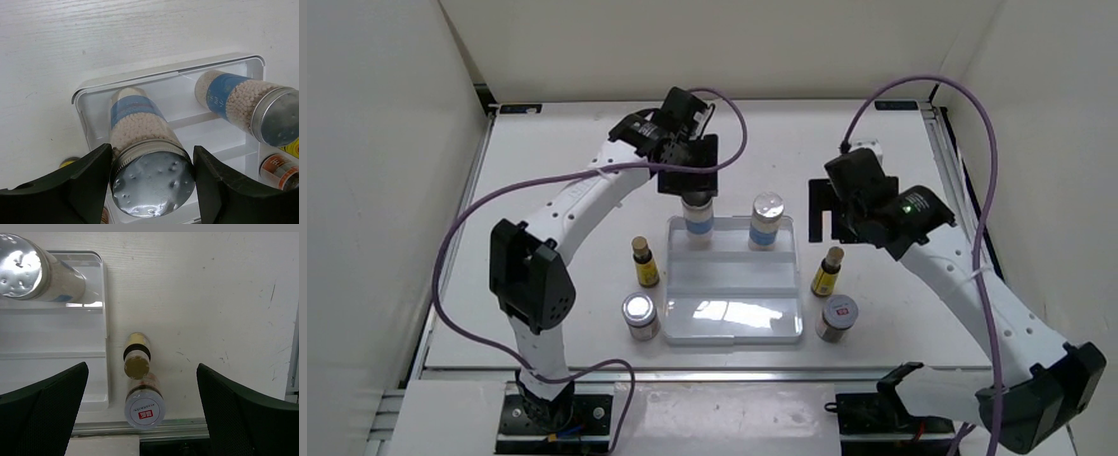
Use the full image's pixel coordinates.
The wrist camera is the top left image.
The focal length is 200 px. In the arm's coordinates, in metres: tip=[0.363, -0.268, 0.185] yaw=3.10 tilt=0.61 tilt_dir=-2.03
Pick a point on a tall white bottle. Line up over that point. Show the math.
Tall white bottle: at (133, 117)
Where the gripper would land: (152, 149)
Error right in the image ≈ -0.009 m
Error up in the image ≈ 0.018 m
Image right, in the arm's axes = (cos(yaw), sin(yaw)) = (cos(3.10), sin(3.10)) = (-0.999, 0.042)
Image up, in the arm's axes = (-sin(yaw), cos(yaw)) = (-0.042, -0.999)
Move = error right * image right + error up * image up = -0.009 * (-0.999, 0.042) + 0.018 * (-0.042, -0.999) = (0.008, -0.018) m
Goal = tip + move = (0.363, -0.268) + (0.008, -0.018) = (0.371, -0.286) m
Length of the move = sqrt(0.008^2 + (-0.018)^2) = 0.01970 m
Lined up before moving (within 0.02 m)? 0.01970 < 0.02, so yes
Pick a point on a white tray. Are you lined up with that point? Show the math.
White tray: at (169, 68)
Where the gripper would land: (152, 149)
Error right in the image ≈ 0.057 m
Error up in the image ≈ 0.049 m
Image right, in the arm's axes = (cos(yaw), sin(yaw)) = (cos(3.10), sin(3.10)) = (-0.999, 0.042)
Image up, in the arm's axes = (-sin(yaw), cos(yaw)) = (-0.042, -0.999)
Move = error right * image right + error up * image up = 0.057 * (-0.999, 0.042) + 0.049 * (-0.042, -0.999) = (-0.059, -0.047) m
Goal = tip + move = (0.363, -0.268) + (-0.059, -0.047) = (0.304, -0.315) m
Length of the move = sqrt((-0.059)^2 + (-0.047)^2) = 0.075 m
Lined up (within 0.02 m)? 0.075 >= 0.02, so no
